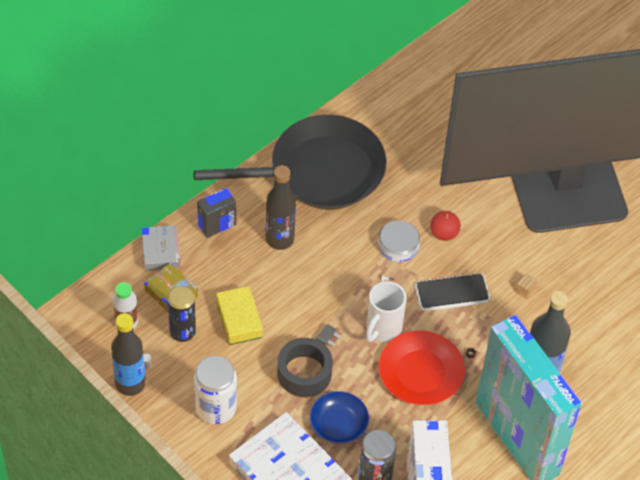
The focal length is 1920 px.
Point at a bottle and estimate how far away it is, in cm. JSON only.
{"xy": [127, 358], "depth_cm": 360.9}
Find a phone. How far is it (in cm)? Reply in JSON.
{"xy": [452, 292], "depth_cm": 387.5}
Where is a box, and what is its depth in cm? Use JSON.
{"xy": [166, 283], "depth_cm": 383.7}
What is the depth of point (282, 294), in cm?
386.8
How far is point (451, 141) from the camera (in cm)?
377.9
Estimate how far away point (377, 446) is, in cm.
353.1
